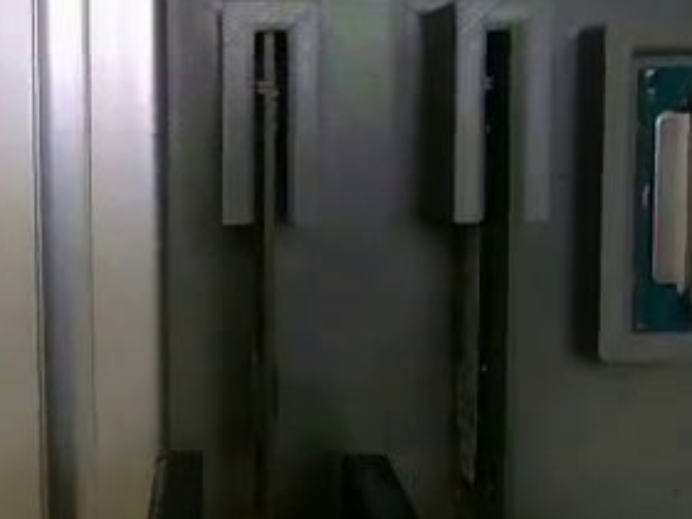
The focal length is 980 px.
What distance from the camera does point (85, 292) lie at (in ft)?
0.586

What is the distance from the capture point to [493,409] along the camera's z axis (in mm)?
169

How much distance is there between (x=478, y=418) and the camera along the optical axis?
0.173 m

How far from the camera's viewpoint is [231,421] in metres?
0.179

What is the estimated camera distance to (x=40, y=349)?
177mm

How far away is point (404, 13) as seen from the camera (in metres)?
0.173

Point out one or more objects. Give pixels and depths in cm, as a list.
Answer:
- holder (374, 324): 18.0 cm

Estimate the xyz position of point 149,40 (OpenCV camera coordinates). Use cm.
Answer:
(-3.6, -4.0, 17.2)

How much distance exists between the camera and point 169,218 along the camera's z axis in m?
0.176

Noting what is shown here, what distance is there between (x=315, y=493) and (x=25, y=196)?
76 millimetres

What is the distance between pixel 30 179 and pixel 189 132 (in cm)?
3.1

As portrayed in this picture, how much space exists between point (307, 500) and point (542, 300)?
56 millimetres

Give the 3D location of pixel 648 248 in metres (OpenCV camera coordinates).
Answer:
(0.050, -0.002, 0.173)

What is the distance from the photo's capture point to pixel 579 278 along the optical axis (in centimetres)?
18.3
